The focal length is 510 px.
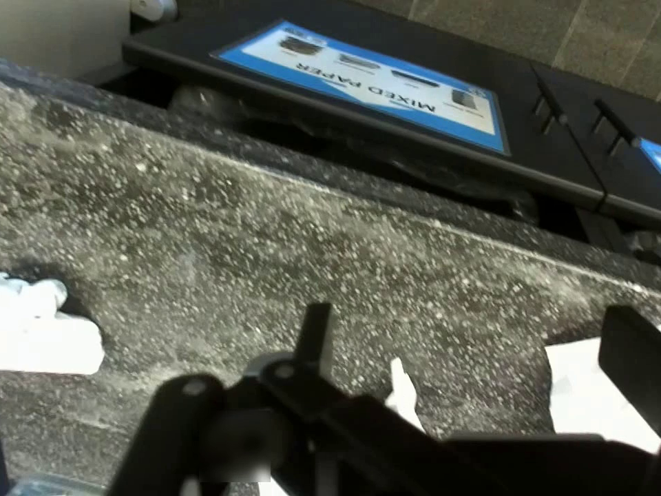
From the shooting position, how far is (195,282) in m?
0.351

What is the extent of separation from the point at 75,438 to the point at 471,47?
0.817 m

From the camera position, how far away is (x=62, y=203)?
0.337 m

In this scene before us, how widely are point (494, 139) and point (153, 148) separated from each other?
0.318m

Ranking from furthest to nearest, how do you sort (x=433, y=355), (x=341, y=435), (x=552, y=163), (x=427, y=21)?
(x=427, y=21) > (x=552, y=163) > (x=433, y=355) > (x=341, y=435)

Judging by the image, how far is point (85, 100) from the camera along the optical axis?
1.013 ft

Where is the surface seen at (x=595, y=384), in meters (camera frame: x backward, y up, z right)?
(-0.290, -0.082, 0.159)

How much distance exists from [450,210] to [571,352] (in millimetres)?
119

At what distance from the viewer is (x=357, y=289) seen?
1.070 feet

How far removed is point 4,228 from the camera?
35.8cm

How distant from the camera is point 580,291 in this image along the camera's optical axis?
29.4cm

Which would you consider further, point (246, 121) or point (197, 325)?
point (246, 121)

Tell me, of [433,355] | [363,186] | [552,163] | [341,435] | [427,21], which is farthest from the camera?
[427,21]

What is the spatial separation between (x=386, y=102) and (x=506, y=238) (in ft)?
0.795

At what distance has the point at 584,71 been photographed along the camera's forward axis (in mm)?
967

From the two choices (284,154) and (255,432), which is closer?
(255,432)

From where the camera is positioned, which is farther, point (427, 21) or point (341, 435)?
point (427, 21)

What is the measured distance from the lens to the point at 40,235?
1.166 ft

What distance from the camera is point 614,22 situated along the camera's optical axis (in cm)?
91.1

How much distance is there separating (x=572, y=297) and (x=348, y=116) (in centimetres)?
25.0

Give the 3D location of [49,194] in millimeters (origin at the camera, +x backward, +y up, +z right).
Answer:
(-335, 34, -176)

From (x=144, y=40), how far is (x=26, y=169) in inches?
7.68

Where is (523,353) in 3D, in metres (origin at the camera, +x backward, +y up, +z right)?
(-0.327, -0.071, 0.129)
